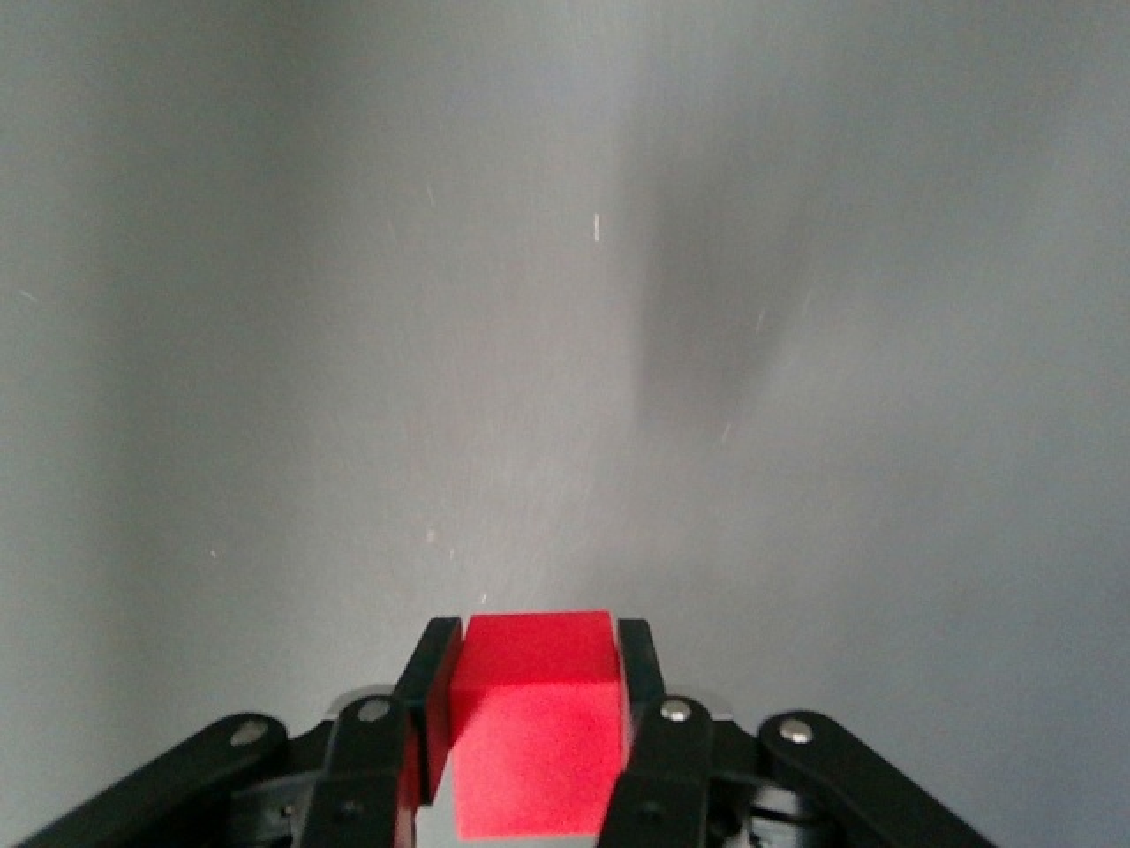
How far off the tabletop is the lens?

around 260 mm

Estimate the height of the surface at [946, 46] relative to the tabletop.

around 0 mm

